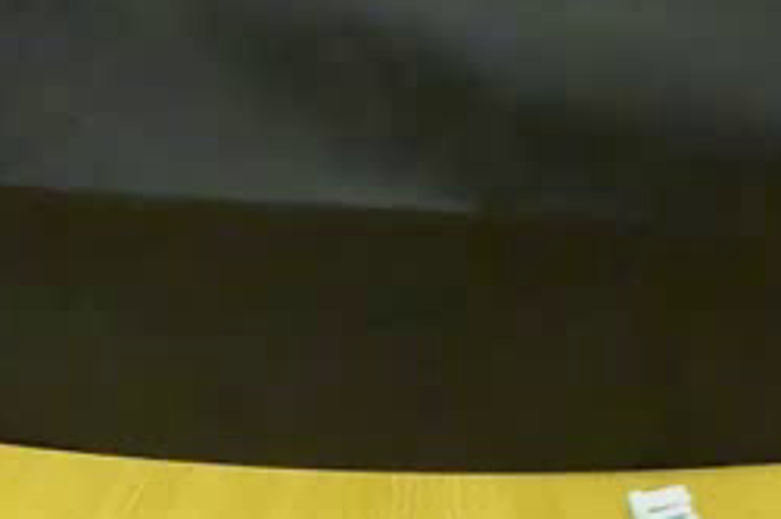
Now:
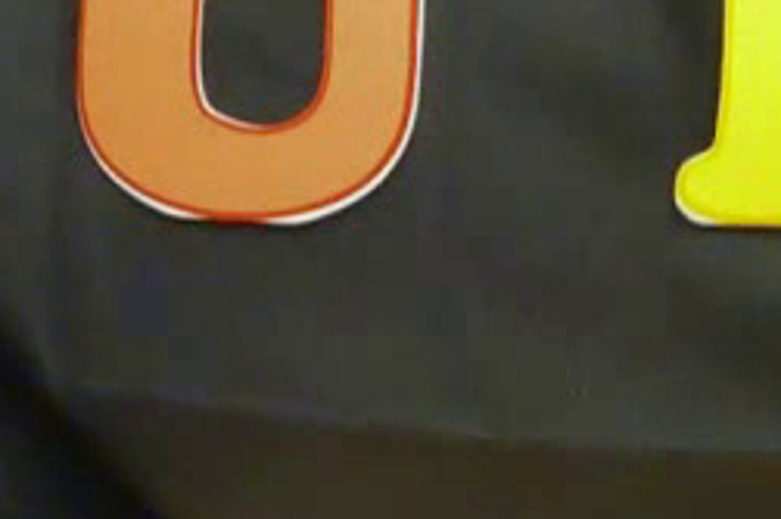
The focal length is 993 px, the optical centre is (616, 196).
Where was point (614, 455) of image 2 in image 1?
[123, 213]
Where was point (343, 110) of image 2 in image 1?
out of view
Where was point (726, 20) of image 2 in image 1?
out of view
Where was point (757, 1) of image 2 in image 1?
out of view
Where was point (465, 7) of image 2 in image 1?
out of view
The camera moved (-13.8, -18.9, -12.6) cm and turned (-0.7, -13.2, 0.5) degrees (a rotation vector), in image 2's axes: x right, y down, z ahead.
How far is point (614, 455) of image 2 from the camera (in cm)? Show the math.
Match in image 1: (123, 213)
Lens distortion: too large to triangulate
Estimated depth ~ 63.8 cm
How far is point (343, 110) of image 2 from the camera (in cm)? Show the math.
Match in image 1: out of view, so can't triangulate
Estimated depth ~ 61.1 cm
